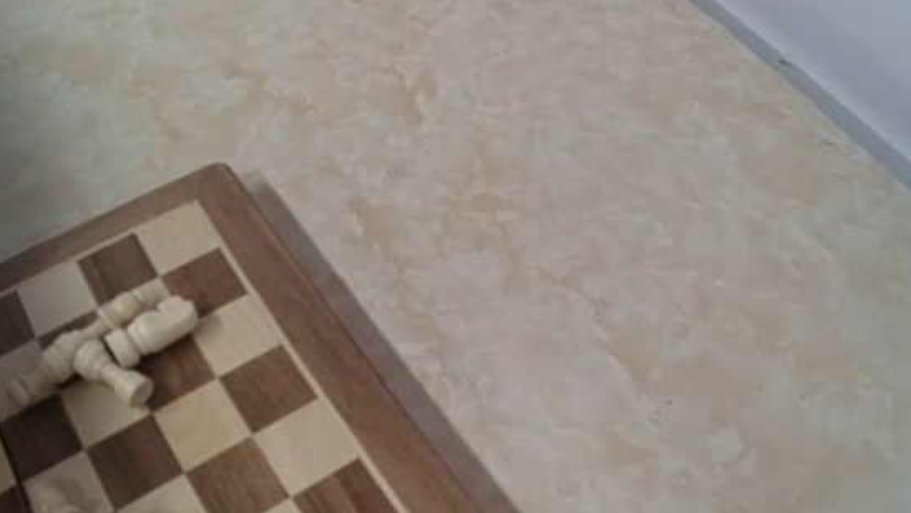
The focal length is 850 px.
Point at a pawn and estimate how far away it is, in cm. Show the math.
Pixel: (165, 324)
Edges: (113, 355), (194, 306)
Apparent size = sqrt((194 - 113)**2 + (355 - 306)**2) = 95 px
Actual size ~ 3.8 cm
Distance = focal length * actual size / apparent size = 850 * 3.8 / 95 = 34.0 cm
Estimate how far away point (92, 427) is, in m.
0.31
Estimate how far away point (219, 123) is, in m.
0.46
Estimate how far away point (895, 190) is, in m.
0.45
